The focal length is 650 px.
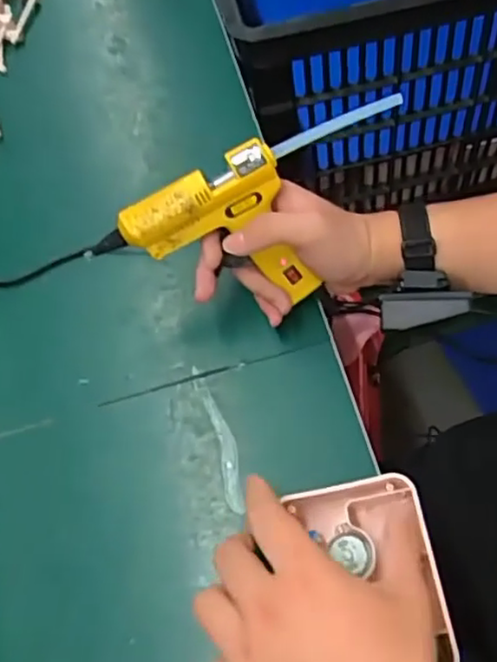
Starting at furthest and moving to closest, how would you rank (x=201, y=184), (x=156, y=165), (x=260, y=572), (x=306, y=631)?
(x=156, y=165)
(x=201, y=184)
(x=260, y=572)
(x=306, y=631)

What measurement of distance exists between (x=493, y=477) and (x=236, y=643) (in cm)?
35.4

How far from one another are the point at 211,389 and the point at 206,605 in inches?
7.09

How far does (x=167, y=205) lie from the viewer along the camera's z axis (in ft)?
1.510

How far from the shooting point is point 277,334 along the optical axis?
52.3 cm

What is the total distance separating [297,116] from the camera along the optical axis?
673 mm

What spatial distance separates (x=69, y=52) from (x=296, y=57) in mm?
249

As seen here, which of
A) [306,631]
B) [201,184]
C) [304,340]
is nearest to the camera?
[306,631]

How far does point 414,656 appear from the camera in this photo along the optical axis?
316mm

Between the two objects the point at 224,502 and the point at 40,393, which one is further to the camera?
the point at 40,393

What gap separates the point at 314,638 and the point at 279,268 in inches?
10.78

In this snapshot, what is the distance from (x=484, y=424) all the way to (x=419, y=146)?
348 millimetres

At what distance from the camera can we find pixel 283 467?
1.567 feet

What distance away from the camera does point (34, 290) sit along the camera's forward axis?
0.571 meters

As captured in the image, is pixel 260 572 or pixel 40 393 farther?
pixel 40 393

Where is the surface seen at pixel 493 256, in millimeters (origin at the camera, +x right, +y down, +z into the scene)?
(187, -57, 467)

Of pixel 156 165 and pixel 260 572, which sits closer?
pixel 260 572

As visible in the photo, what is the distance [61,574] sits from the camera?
0.470m

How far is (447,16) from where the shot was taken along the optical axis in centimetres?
58.3

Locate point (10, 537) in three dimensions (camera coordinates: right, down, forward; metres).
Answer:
(-0.163, 0.147, 0.488)

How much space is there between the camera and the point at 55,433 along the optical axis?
1.696ft

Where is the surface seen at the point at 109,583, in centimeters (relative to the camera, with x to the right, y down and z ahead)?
(-9.1, 17.3, 46.2)

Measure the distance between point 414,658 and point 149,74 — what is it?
584 mm
